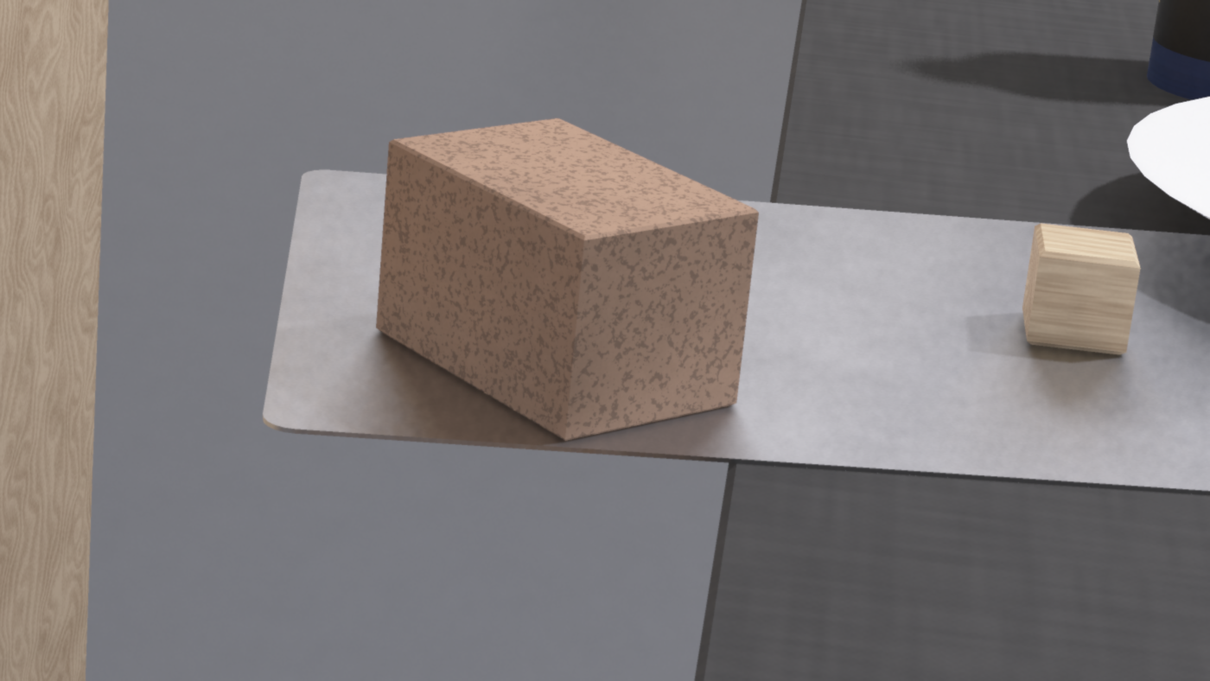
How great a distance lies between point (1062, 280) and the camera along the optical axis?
780mm

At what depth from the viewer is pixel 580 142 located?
74.7 cm

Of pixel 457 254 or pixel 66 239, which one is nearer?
pixel 457 254

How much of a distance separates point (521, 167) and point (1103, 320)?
16.9 centimetres

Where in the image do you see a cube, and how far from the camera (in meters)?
(1080, 289), 0.781 meters

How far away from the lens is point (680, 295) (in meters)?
0.702

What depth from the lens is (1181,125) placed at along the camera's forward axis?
933 millimetres

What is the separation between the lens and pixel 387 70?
3619 millimetres

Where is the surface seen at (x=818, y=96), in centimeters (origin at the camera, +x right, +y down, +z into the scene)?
(7.3, -8.4, 100.7)

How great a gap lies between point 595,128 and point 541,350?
2.783m

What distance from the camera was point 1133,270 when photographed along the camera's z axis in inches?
30.62

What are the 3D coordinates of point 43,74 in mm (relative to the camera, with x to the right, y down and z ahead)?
(-232, -110, 1212)

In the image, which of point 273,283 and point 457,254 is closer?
point 457,254

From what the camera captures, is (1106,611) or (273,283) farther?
(273,283)

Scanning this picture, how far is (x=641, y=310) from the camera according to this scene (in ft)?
2.283

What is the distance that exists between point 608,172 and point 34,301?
1.872 ft

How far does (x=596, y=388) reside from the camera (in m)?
0.695

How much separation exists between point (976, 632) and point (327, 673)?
1.529m
